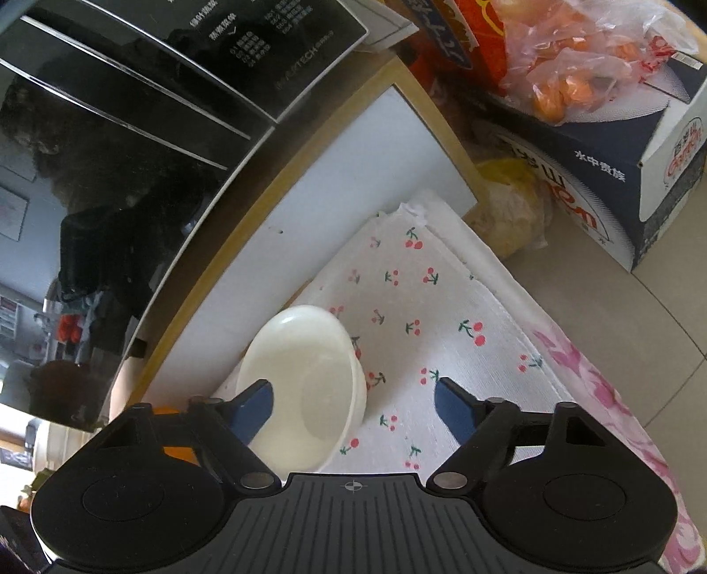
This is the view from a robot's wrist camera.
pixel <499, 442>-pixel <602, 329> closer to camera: pixel <499, 442>
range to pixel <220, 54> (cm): 11.3
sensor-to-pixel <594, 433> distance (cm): 6.3
